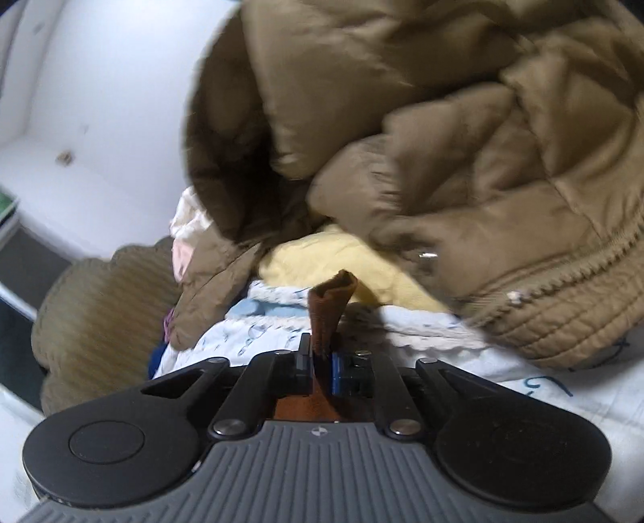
Between the yellow cloth @ x=322, y=254 and the spot at x=488, y=128, which is further from where the shot was taken?
(1) the spot at x=488, y=128 (2) the yellow cloth @ x=322, y=254
(2)
Between the tan puffer jacket @ x=463, y=141 and the spot at x=141, y=201, which is further from where the shot was taken?
(1) the tan puffer jacket @ x=463, y=141 (2) the spot at x=141, y=201
(2)
Between the spot at x=463, y=381 and the spot at x=85, y=145, which is further from where the shot was taken?
(1) the spot at x=85, y=145 (2) the spot at x=463, y=381
(1)
Between the spot at x=369, y=252 and the spot at x=281, y=309, which is further from where the shot was taken?
(1) the spot at x=369, y=252 (2) the spot at x=281, y=309
(2)
Compute the depth of the spot at x=453, y=261 in camera coordinates.
(1) 4.8cm (2) 30.5cm (3) 16.5cm (4) 8.9cm
(4)
What's the as-the-crow-flies distance from the tan puffer jacket @ x=463, y=141 to the yellow cloth @ x=322, y=254?
(1) 5.8cm (2) 13.3cm (3) 20.0cm (4) 8.8cm
(2)
distance the spot at x=453, y=261 and the spot at x=463, y=381
(1) 7.0cm (2) 13.1cm (3) 3.8cm
(3)
